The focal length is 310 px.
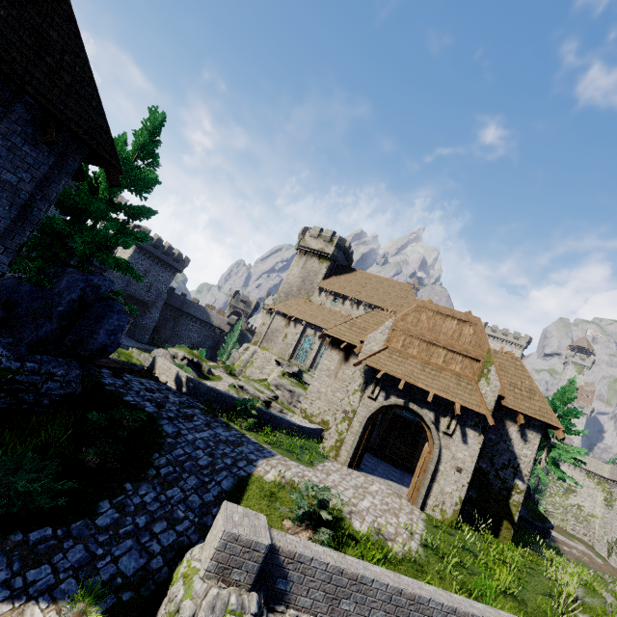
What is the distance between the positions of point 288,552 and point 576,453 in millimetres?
25095

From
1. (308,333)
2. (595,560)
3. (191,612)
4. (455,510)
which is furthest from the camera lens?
(595,560)

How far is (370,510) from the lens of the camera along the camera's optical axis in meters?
10.4

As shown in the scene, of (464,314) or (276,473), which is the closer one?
(276,473)

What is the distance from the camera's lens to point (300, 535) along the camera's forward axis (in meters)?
7.68

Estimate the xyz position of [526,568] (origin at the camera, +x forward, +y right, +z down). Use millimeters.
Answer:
(11484, 8129, 9672)

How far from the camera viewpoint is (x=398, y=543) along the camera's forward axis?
30.2ft

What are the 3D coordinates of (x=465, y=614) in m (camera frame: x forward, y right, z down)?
(7.05, 3.58, 6.99)

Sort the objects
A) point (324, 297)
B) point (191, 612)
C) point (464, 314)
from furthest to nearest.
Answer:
point (324, 297)
point (464, 314)
point (191, 612)

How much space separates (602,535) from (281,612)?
3361 inches

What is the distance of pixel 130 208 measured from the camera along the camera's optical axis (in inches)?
465

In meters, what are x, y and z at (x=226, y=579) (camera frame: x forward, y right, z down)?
(5.64, -1.51, 4.96)

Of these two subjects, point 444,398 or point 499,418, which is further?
point 499,418

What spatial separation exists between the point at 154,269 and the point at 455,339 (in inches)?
2054

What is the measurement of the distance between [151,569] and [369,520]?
621cm

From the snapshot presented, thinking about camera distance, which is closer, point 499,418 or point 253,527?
point 253,527

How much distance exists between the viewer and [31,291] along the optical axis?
874 centimetres

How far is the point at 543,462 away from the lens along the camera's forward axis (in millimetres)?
22781

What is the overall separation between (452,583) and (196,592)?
24.4 ft

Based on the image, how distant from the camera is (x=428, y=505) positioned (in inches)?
520

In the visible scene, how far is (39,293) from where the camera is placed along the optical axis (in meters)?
8.84

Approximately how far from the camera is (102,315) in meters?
9.65

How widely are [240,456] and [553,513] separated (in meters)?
82.9
